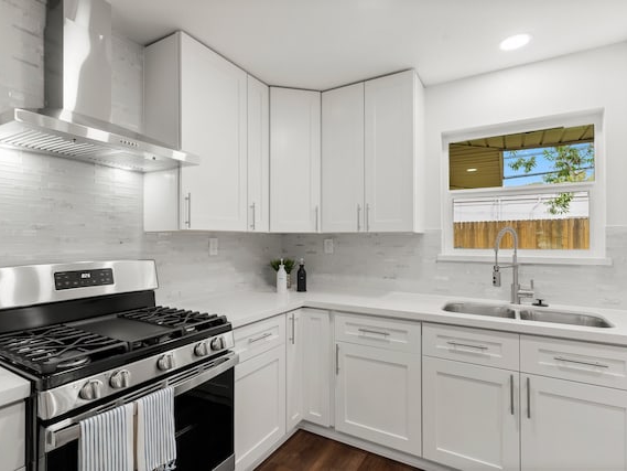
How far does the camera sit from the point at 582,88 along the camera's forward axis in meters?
2.18

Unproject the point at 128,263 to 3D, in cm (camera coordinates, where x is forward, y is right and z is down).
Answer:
(183, -95, 14)

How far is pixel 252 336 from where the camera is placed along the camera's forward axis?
1924mm

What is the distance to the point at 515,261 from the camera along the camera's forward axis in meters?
2.24

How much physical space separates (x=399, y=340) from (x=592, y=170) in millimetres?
1585

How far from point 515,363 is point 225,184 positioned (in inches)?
71.1

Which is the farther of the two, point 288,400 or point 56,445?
point 288,400

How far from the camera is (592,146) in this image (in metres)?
2.24

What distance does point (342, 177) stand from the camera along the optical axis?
8.47ft

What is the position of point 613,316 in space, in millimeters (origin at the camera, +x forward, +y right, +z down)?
(1971, 1608, 432)

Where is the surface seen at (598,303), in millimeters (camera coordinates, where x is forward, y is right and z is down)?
(2133, 1659, 398)

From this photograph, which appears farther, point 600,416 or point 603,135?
point 603,135

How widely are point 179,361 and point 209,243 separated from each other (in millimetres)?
1146

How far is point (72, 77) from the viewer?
5.07 feet

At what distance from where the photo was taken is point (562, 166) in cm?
232

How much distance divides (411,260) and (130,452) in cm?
206

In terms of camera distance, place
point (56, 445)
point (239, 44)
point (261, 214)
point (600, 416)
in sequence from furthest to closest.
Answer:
point (261, 214) > point (239, 44) > point (600, 416) > point (56, 445)

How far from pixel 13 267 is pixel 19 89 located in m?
0.76

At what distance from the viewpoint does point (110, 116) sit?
1.74m

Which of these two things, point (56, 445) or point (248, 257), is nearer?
point (56, 445)

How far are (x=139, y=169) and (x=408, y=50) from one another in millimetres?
1681

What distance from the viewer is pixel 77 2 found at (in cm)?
156

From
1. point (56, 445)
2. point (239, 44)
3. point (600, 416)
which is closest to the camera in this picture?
point (56, 445)
